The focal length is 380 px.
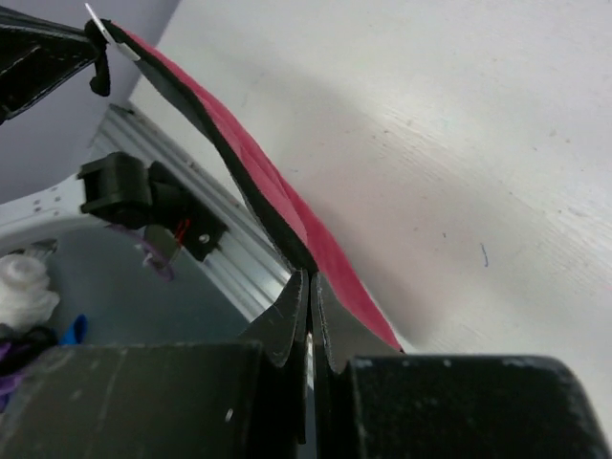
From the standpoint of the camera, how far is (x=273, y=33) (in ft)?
1.784

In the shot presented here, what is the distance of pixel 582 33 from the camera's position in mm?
358

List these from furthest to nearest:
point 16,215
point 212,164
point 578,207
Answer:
point 212,164 → point 16,215 → point 578,207

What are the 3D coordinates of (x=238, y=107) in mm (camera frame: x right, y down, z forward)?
(-112, -191, 561)

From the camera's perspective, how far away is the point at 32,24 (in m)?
0.243

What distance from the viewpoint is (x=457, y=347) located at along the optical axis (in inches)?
15.09

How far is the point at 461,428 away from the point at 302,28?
0.577 meters

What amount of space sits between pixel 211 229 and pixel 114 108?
0.374 metres

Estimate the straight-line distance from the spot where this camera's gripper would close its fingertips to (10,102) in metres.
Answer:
0.262

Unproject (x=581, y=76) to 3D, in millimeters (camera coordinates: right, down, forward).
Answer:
(256, -152, 354)

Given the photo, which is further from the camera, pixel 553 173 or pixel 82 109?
pixel 82 109

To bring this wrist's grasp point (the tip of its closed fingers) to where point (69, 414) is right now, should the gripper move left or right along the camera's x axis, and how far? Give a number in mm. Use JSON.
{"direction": "left", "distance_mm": 19}

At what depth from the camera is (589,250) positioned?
0.338m

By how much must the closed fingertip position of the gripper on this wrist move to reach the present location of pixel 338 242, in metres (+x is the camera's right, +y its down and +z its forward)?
(0.032, -0.009, 0.309)

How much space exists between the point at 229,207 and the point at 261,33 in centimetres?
26.4

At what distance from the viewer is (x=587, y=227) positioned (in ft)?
1.116

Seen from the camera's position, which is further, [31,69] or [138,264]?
[138,264]

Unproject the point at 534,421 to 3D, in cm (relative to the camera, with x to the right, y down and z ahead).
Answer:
(1.8, 1.5, 3.0)

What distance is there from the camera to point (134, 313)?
2.056ft

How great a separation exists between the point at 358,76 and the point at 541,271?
306 millimetres

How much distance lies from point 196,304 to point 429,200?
0.365 m

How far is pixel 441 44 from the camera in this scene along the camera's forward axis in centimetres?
42.3

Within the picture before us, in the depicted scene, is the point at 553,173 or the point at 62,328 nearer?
the point at 553,173

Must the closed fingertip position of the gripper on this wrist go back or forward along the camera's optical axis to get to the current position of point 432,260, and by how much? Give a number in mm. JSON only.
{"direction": "forward", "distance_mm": 254}

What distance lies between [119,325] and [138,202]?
0.285 meters

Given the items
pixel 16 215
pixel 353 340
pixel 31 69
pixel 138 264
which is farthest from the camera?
pixel 138 264

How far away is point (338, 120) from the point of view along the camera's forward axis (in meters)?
0.477
